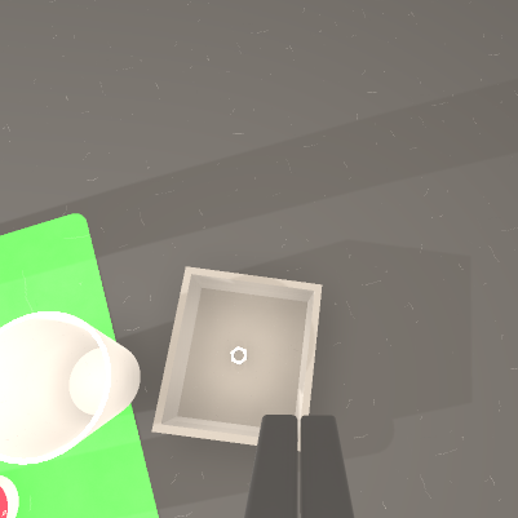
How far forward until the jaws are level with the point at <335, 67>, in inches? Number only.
14.4
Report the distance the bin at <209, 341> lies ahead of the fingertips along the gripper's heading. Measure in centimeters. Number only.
25.8
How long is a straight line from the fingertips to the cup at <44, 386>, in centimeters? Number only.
28.6
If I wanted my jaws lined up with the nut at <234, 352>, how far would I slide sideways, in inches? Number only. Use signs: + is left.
+2.1
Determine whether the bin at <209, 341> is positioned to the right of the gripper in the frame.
No
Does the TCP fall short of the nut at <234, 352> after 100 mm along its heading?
Yes
